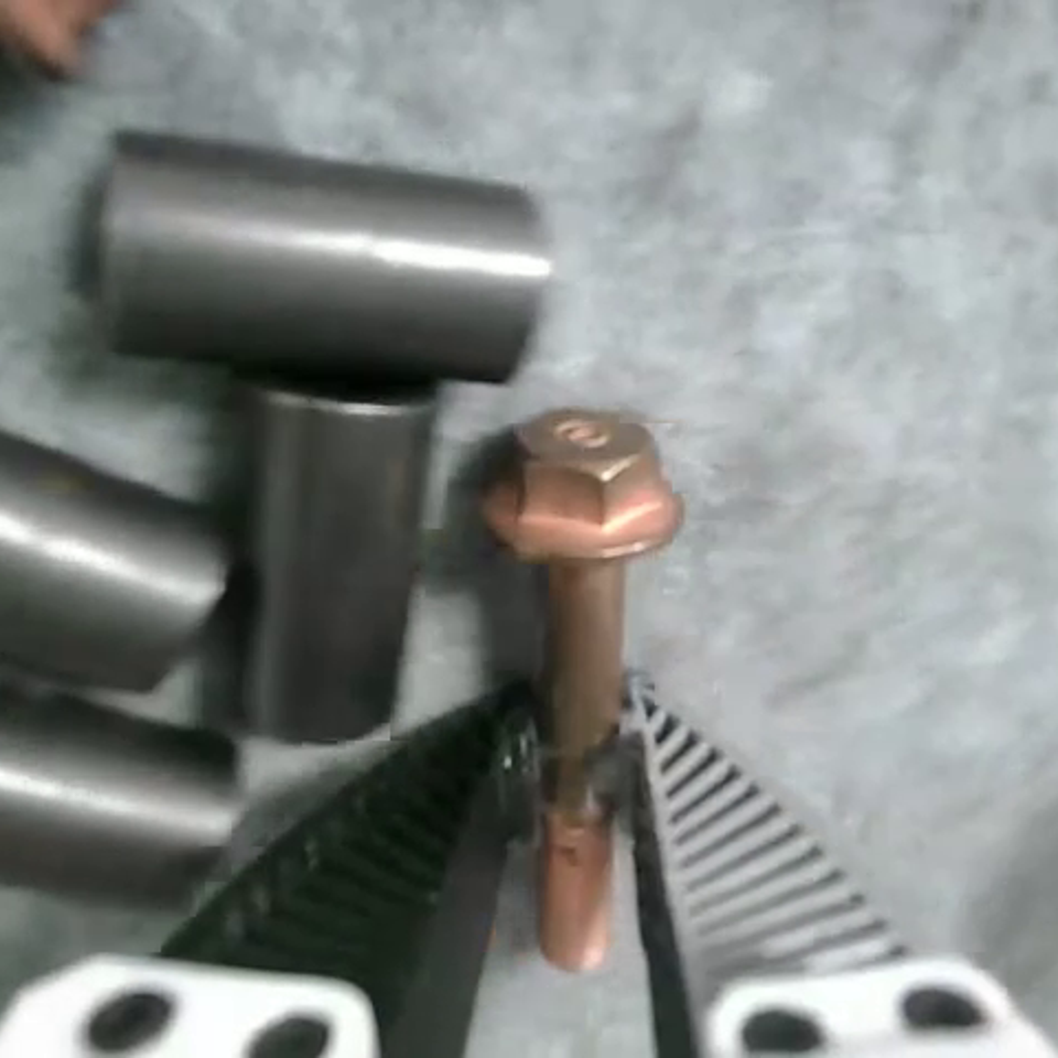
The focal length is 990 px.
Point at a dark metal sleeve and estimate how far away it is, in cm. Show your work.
Pixel: (254, 258)
Edges: (100, 239), (540, 294)
Apparent size = √((540 − 100)² + (294 − 239)²) = 443 px
Actual size ≈ 3.5 cm
Distance = focal length × actual size / apparent size = 990 × 3.5 / 443 = 7.8 cm
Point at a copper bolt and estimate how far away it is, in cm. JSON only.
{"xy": [587, 501], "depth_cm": 9.5}
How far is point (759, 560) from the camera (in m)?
0.126
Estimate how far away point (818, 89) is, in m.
0.101
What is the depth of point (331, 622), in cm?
9.5
